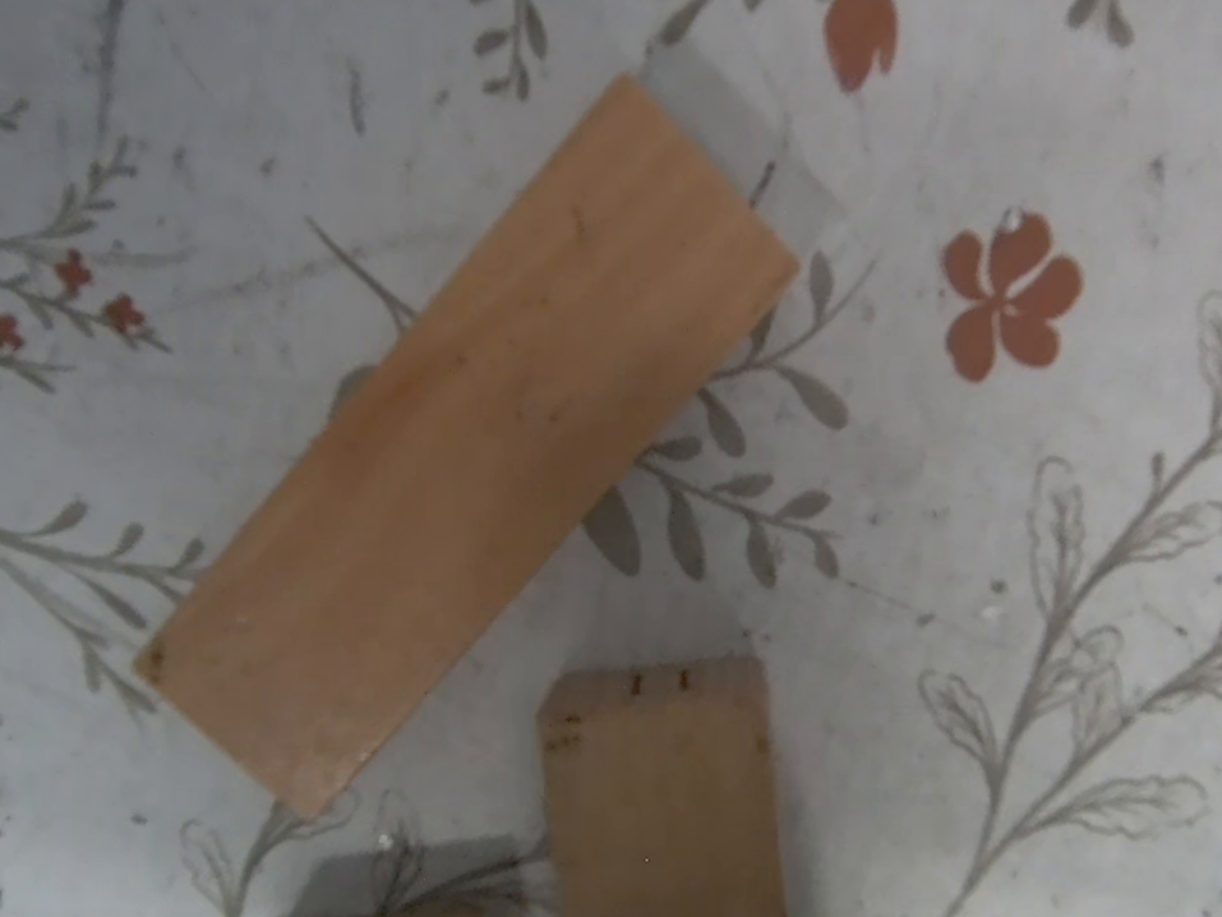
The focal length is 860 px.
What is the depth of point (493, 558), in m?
0.088
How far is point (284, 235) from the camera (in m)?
0.094
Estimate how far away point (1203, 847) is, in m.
0.105
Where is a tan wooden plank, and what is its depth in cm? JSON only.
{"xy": [626, 271], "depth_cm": 8.4}
